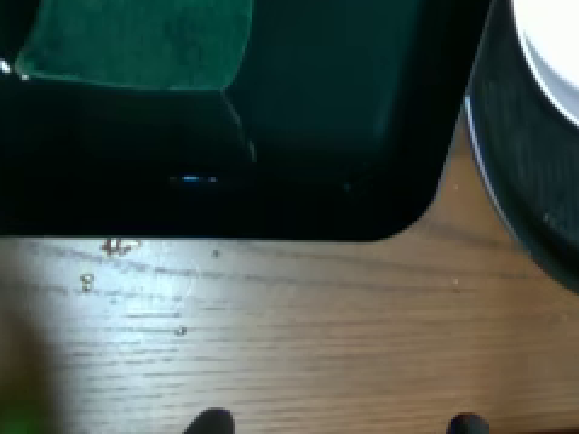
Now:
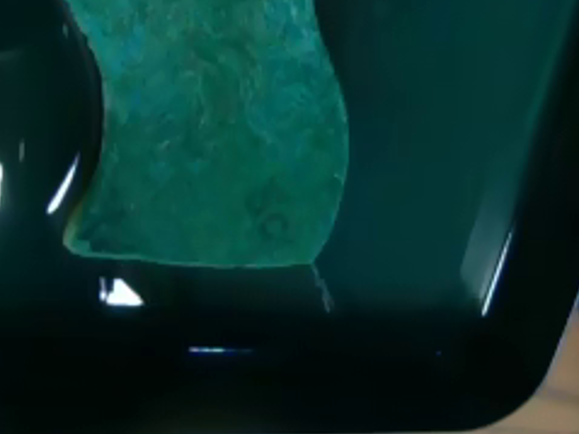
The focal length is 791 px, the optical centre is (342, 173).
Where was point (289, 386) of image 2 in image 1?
[216, 207]
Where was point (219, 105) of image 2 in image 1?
out of view
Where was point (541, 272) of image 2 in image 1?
[430, 107]
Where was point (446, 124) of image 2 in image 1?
out of view
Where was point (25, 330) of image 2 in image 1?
out of view
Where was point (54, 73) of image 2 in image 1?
out of view
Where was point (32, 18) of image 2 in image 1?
out of view
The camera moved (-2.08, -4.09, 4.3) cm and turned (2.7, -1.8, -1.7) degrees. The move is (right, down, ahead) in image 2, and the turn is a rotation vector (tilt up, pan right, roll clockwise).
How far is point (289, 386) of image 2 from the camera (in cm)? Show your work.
In image 1: (216, 207)
Lens distortion: small
With the camera's turn undone = (216, 207) rotated by (-2.7, 1.8, 1.7) degrees = (240, 241)
Disparity in y = 241 − 386 = -145 px
Pixels from centre = 241 − 173 = 68 px
Depth = (focal length × move down − pixels from centre × move ahead) / disparity = (791 × (-4.09) − 68 × 4.3) / (-145) = (-3235.19 − 292.4) / (-145) = -3527.59 / (-145) = 24.3 cm
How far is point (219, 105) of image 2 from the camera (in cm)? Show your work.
In image 1: out of view, so can't triangulate
Depth ≈ 19.1 cm
